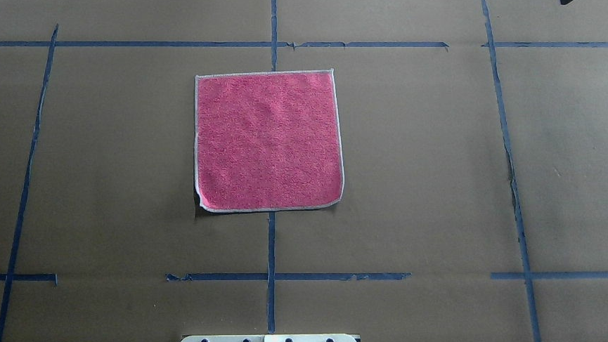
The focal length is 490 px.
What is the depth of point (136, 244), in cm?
76.7
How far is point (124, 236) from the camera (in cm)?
77.4
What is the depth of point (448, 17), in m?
0.93
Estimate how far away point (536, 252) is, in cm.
77.2
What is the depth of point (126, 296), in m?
0.74
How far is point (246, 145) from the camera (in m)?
0.83
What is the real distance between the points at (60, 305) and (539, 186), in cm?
77.8
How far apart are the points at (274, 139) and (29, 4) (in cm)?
53.5
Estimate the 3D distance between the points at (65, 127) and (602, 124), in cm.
92.3
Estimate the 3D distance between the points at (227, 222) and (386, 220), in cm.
25.4
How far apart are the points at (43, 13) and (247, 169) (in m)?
0.48
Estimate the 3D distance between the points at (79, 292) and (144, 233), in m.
0.12
